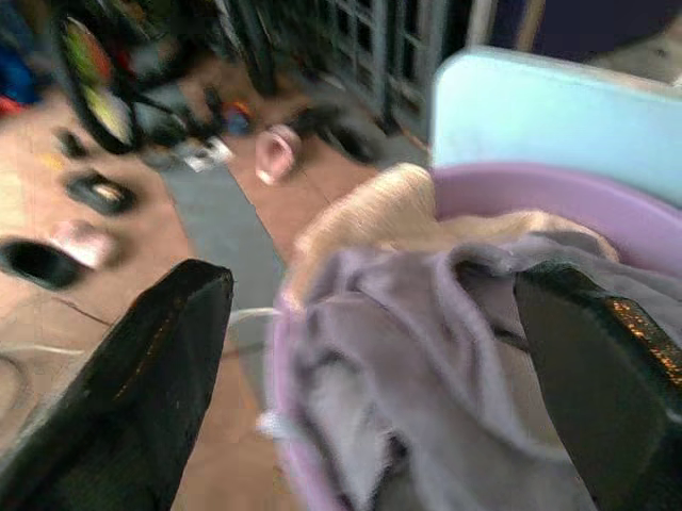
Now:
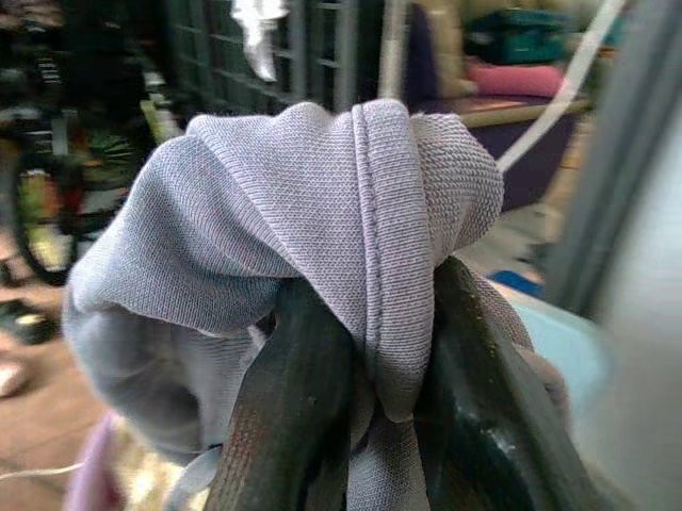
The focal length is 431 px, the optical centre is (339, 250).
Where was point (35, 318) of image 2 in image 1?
[109, 187]
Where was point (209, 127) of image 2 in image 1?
moved
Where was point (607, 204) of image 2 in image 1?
out of view
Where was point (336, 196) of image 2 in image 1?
moved
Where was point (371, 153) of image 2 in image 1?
moved
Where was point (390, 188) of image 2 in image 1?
moved
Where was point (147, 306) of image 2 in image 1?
moved
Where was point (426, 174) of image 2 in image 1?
moved
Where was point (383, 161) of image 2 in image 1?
moved
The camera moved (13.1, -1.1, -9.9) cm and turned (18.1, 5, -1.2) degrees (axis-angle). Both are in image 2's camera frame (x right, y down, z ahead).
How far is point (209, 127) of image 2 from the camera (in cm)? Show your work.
Same point in image 1: it moved, so can't triangulate
Depth: about 7.9 cm
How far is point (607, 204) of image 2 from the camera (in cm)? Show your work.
Same point in image 1: out of view, so can't triangulate
Depth: about 61.8 cm
